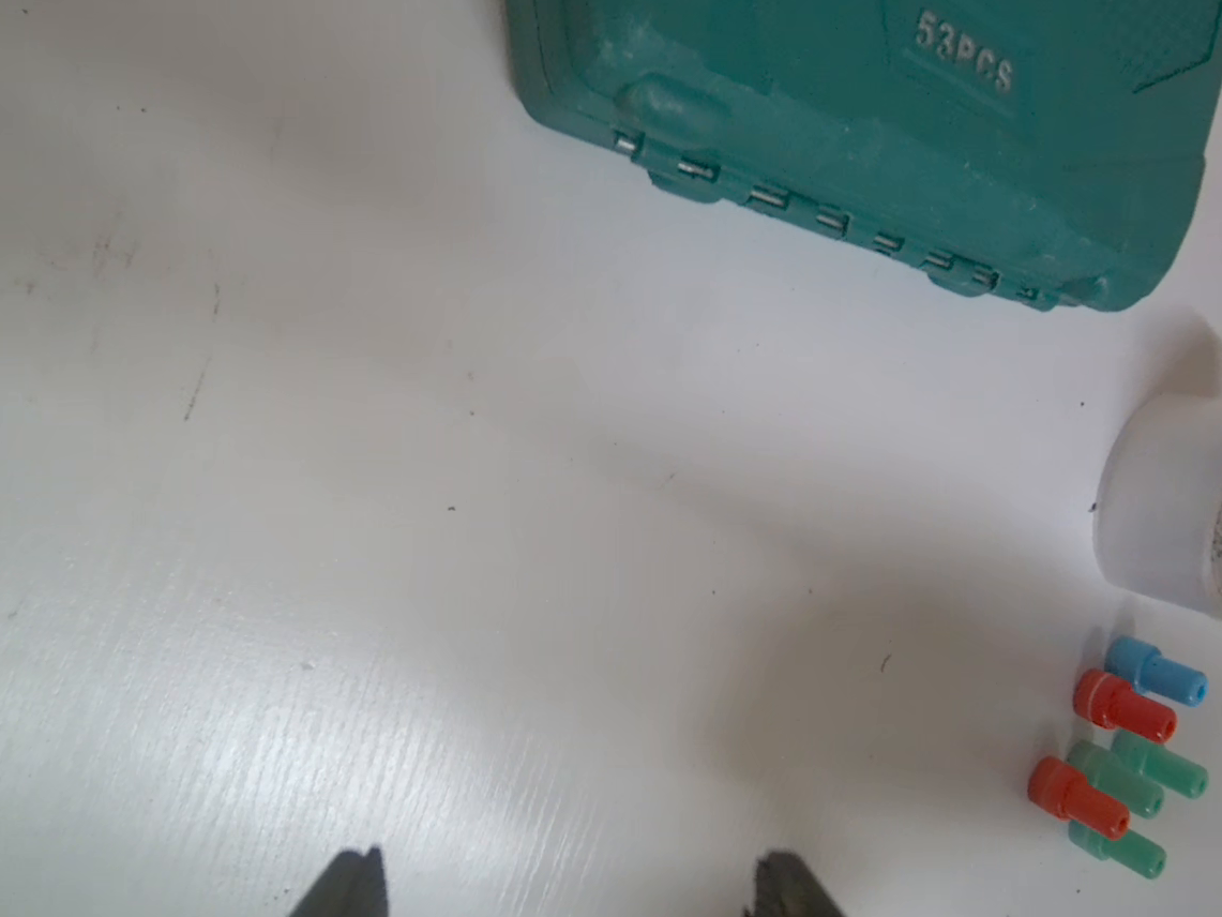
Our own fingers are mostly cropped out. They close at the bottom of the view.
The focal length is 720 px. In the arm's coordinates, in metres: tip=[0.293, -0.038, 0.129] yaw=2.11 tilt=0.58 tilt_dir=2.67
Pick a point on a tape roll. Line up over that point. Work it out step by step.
Tape roll: pixel (1205, 478)
Spot straight below the gripper: (360, 611)
Gap right in the picture ≈ 0.362 m
Gap up in the picture ≈ 0.012 m
Picture right, in the arm's axes = (cos(yaw), sin(yaw)) = (cos(2.11), sin(2.11)) = (-0.513, 0.858)
Picture up, in the arm's axes = (-sin(yaw), cos(yaw)) = (-0.858, -0.513)
Move = gap right × picture right + gap up × picture up = 0.362 × (-0.513, 0.858) + 0.012 × (-0.858, -0.513) = (-0.196, 0.304) m
Goal = tip + move = (0.293, -0.038) + (-0.196, 0.304) = (0.097, 0.266) m
Distance to move = √((-0.196)² + 0.304²) = 0.362 m
Lined up before moving (within 0.02 m)? 0.362 ≥ 0.02, so no
